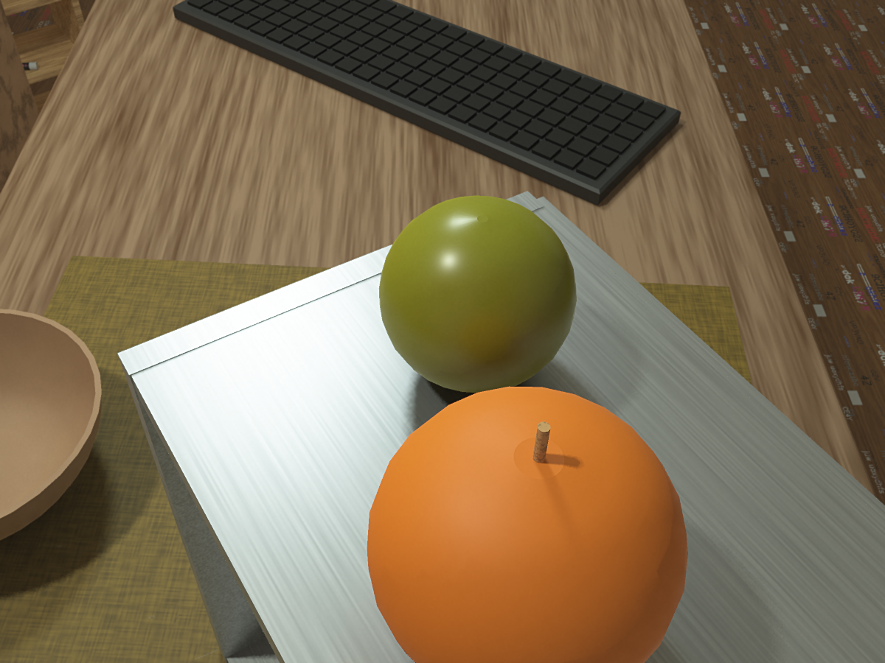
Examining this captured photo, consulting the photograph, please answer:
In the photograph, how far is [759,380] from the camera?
1.858ft

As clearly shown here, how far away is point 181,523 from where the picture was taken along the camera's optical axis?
346 mm

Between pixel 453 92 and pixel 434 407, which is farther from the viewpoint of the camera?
pixel 453 92

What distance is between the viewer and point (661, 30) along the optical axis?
2.790 feet

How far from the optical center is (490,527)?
18.0 cm

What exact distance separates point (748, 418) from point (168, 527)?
1.055 ft

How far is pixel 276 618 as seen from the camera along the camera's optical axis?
0.23m

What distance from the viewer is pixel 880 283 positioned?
186.3 centimetres

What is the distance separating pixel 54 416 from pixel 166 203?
0.662 feet

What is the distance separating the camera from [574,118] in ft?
2.37

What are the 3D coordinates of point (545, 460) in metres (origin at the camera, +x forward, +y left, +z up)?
(0.187, -0.020, -0.026)

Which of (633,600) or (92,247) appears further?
(92,247)

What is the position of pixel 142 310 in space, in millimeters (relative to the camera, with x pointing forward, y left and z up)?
(594, 189, 13)

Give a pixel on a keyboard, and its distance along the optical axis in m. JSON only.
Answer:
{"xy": [453, 85], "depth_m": 0.754}

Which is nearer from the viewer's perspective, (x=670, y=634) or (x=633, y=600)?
(x=633, y=600)

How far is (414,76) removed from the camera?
75.8 centimetres

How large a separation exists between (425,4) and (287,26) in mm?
140

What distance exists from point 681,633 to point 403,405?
10.0 cm
